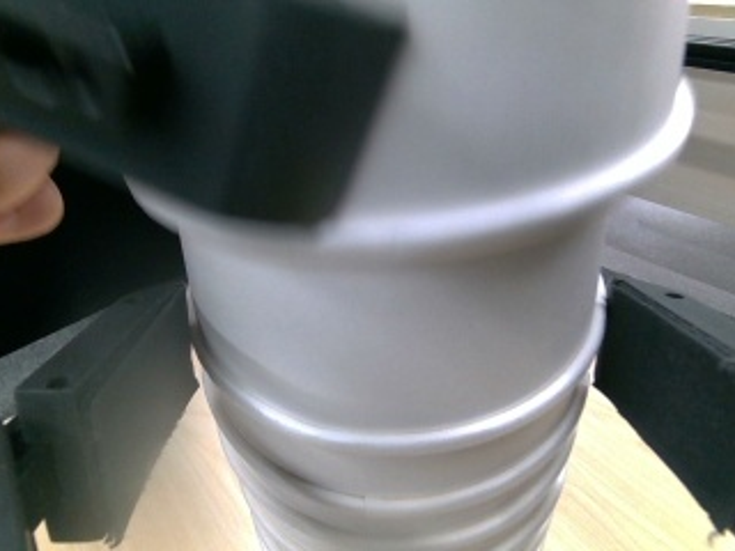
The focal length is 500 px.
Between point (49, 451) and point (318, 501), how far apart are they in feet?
0.133

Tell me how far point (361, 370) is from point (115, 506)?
40mm

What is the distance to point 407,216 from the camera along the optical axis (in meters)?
0.055

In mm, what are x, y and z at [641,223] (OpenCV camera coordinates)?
(941, -178, 1745)

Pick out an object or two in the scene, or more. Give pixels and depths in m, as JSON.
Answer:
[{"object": "nested rims", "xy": [403, 458], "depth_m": 0.075}]

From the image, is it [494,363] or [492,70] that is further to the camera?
[494,363]

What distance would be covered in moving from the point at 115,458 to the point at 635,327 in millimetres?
85

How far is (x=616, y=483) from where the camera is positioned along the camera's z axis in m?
0.342

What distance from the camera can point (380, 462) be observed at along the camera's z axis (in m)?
0.076

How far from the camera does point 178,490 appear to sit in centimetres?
35.5

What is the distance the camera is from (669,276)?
1510mm

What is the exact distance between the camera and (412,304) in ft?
0.201

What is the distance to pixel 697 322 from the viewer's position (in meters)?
0.079

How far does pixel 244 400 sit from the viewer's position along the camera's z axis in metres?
0.077

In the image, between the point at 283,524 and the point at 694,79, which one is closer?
the point at 283,524

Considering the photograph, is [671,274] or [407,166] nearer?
[407,166]

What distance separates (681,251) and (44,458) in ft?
6.078

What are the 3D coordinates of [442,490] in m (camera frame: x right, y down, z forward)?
(0.012, 0.035, 0.081)
